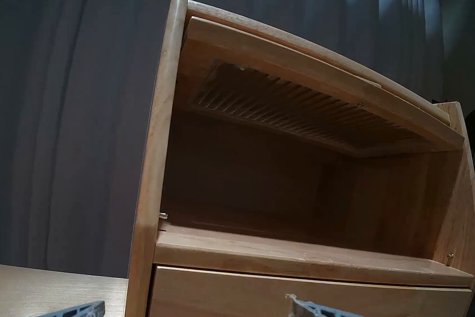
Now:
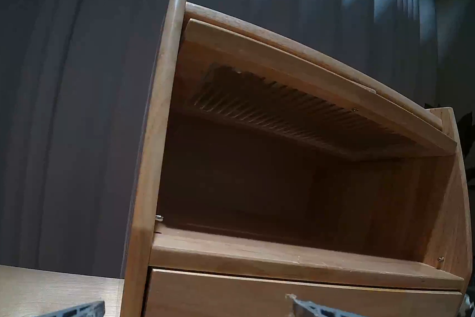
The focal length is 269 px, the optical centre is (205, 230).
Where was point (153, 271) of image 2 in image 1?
[157, 269]
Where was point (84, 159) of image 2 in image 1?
[91, 160]
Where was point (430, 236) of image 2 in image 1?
[439, 232]
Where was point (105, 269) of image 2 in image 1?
[113, 269]
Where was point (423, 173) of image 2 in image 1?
[431, 168]
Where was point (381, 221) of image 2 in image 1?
[389, 218]
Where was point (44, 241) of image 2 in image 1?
[52, 243]
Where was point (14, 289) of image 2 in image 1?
[22, 289]
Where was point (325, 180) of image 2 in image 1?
[332, 177]
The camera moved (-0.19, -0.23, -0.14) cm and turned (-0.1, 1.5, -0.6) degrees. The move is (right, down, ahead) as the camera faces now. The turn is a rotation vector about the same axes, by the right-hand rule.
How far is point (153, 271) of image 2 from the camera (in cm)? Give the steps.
Same point in image 1: (157, 269)
Lens distortion: small
With the camera's turn undone = (157, 269) rotated by (0.1, -1.5, 0.6) degrees = (149, 268)
Shift in x = 149 - 153 = -4 px, too small to triangulate
Depth by eye ≈ 17.2 cm
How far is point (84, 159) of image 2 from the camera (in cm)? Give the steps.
Same point in image 1: (91, 160)
Lens distortion: small
With the camera's turn undone = (91, 160) rotated by (0.1, -1.5, 0.6) degrees = (83, 157)
Shift in y = 157 - 159 = -2 px, too small to triangulate
Depth by eye ≈ 86.8 cm
